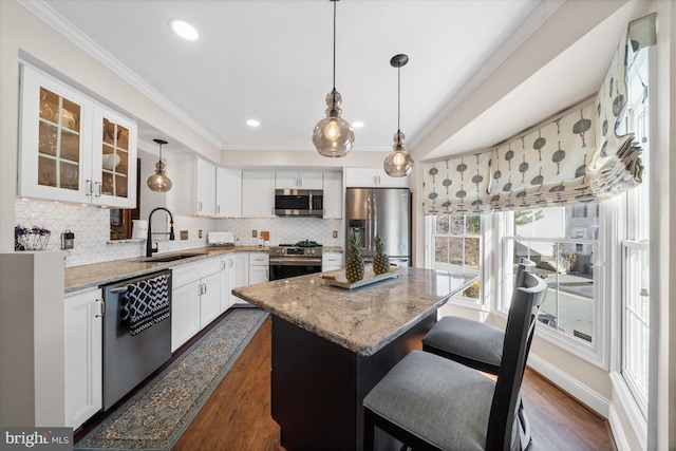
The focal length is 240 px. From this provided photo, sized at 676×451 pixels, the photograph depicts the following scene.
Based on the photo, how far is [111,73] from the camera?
1.88 meters

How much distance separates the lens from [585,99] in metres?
1.80

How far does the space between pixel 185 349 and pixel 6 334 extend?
152cm

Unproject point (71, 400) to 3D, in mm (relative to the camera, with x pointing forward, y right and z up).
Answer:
(1425, -1564, -1028)

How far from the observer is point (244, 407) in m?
1.74

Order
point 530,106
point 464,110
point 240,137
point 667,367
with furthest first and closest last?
1. point 240,137
2. point 464,110
3. point 530,106
4. point 667,367

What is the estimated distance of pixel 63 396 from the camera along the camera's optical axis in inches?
51.8

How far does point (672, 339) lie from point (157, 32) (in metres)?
3.08

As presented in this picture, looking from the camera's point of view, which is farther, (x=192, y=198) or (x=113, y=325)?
(x=192, y=198)

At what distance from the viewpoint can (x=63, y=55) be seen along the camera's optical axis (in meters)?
1.56

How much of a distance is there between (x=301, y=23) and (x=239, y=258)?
314cm

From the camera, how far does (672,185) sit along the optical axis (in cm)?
95

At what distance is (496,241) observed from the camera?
9.12 feet

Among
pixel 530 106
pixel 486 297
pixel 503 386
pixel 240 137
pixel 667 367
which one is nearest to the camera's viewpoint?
pixel 503 386

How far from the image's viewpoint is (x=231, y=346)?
2586 mm

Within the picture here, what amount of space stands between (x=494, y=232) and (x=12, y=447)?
3.91 m

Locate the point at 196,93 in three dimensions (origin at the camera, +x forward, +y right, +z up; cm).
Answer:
(232, -135, 126)

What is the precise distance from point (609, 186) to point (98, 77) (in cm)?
348

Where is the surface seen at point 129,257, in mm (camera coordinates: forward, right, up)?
(2566, -2204, -335)

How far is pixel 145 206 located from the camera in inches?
120

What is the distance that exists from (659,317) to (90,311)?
9.70ft

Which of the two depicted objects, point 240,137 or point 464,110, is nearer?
point 464,110
